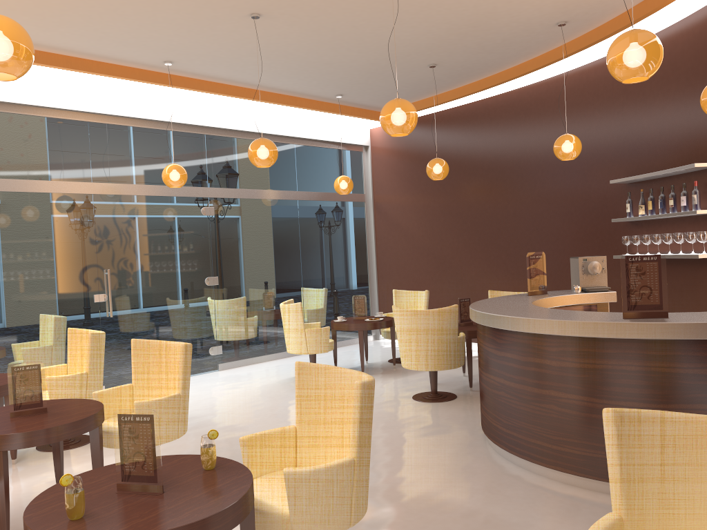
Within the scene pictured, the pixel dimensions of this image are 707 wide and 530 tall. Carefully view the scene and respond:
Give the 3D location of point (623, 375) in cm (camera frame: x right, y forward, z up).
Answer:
(164, 372, -67)

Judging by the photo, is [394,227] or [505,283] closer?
[505,283]

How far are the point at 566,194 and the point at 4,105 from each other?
690cm

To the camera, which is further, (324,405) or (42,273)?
(42,273)

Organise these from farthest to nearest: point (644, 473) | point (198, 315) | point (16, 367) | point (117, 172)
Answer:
point (198, 315) → point (117, 172) → point (16, 367) → point (644, 473)

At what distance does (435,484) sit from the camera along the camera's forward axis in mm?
4147

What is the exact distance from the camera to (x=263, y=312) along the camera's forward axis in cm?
938

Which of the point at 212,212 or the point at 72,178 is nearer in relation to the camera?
the point at 72,178

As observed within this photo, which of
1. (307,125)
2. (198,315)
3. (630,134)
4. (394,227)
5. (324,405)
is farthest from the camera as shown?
(394,227)

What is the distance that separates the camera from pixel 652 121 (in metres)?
6.74

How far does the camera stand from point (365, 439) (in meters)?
2.83

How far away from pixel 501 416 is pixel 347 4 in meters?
4.06

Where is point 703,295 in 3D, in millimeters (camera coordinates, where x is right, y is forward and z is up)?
(3516, 6144, -308)

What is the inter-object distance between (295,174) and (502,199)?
10.8ft

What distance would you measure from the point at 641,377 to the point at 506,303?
1.65 metres

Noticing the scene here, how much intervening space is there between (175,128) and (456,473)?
6.16 metres

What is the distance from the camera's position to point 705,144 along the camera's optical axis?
6.01 meters

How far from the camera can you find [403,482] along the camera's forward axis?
421 cm

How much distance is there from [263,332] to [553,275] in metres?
4.32

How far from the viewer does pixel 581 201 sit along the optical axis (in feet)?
25.7

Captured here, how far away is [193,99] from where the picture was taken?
8527 millimetres

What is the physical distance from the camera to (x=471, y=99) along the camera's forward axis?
9452 mm

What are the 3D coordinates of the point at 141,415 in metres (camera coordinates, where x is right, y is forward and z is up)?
(-0.85, 2.46, -0.61)
